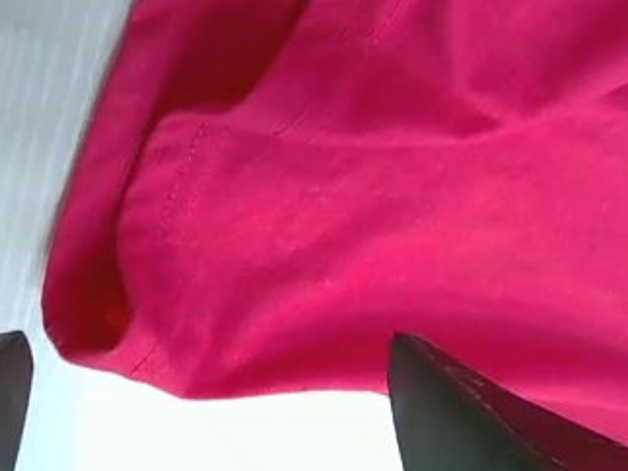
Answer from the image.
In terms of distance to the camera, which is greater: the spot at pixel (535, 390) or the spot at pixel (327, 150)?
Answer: The spot at pixel (535, 390).
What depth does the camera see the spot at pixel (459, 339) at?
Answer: About 24.8 centimetres.
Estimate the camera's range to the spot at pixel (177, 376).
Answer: About 23.3 centimetres.
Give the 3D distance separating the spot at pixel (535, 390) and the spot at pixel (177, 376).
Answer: About 11.5 centimetres.
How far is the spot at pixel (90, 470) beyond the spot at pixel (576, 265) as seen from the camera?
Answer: About 4.3 centimetres.
